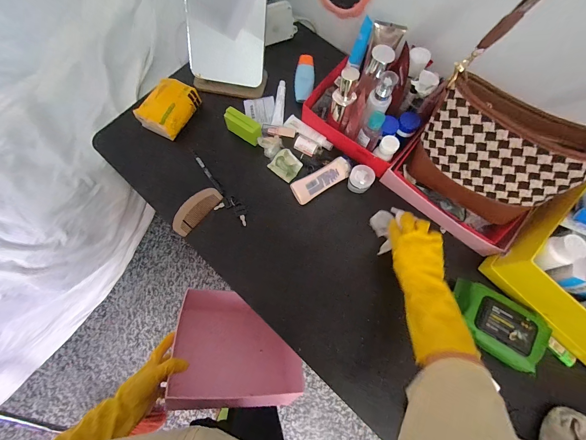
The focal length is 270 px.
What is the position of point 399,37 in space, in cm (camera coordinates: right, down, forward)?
(20.0, -34.3, 50.2)

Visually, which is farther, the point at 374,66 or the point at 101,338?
the point at 101,338

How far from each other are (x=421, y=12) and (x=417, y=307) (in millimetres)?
530

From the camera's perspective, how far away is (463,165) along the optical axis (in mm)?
442

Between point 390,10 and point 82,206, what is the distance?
93.3 centimetres

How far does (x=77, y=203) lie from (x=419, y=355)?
926mm

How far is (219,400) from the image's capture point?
0.486 m

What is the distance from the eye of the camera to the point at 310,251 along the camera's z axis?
55.3cm

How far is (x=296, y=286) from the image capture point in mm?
539

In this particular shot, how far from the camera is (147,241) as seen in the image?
1.299 m

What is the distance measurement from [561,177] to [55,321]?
1391mm

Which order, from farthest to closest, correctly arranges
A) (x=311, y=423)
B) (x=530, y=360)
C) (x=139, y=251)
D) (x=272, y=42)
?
1. (x=139, y=251)
2. (x=311, y=423)
3. (x=272, y=42)
4. (x=530, y=360)

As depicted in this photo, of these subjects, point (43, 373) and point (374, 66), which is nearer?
point (374, 66)

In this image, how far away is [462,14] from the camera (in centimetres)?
46.6

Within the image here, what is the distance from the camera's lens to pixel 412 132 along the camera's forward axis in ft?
1.760

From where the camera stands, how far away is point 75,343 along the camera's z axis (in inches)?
46.25

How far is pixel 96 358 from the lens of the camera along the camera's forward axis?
1.157 meters

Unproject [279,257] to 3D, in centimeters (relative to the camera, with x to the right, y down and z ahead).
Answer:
(-2.9, 7.7, 55.1)

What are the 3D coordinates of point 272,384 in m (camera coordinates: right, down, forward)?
(-0.046, 0.382, 0.622)

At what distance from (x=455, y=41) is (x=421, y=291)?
454 millimetres

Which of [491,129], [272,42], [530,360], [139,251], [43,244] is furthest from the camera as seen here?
[139,251]

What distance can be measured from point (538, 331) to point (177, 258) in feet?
4.158

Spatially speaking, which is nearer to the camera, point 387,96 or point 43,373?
point 387,96
